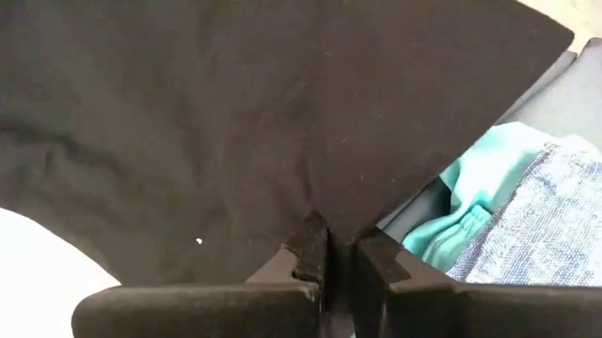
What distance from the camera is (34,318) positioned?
0.734 ft

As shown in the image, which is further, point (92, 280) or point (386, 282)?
point (92, 280)

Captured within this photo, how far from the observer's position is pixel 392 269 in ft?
0.21

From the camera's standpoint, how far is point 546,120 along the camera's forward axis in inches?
5.85

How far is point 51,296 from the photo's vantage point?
0.721ft

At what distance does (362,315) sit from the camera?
7.3 centimetres

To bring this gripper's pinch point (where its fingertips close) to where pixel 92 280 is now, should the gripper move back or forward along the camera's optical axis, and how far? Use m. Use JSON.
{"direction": "forward", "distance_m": 0.106}

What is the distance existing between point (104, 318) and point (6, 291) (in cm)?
28.0

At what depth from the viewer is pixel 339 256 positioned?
0.08 metres

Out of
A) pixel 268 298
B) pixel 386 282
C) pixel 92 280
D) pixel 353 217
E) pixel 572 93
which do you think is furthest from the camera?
pixel 92 280

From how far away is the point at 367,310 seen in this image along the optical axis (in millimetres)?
70

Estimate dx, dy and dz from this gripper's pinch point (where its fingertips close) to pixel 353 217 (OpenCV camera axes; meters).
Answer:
(0.005, -0.004, -0.016)

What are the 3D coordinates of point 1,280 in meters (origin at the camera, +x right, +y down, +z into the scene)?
(-0.221, 0.081, 0.222)

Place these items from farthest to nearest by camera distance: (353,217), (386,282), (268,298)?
(353,217), (386,282), (268,298)

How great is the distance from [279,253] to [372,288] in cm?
2.2

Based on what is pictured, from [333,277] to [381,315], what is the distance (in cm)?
2.6

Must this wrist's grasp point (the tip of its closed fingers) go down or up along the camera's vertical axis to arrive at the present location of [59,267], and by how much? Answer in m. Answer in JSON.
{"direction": "down", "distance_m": 0.051}

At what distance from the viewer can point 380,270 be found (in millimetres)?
63

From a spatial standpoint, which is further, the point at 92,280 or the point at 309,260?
the point at 92,280

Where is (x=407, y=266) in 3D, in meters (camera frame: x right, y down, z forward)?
(0.023, 0.021, 0.066)

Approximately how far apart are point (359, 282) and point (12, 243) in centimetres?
26.7

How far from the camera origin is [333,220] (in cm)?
9.3

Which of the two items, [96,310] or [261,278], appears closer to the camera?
[96,310]

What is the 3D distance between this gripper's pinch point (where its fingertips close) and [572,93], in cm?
14.2

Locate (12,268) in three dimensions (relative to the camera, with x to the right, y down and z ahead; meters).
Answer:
(-0.212, 0.071, 0.220)

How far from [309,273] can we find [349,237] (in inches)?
0.99
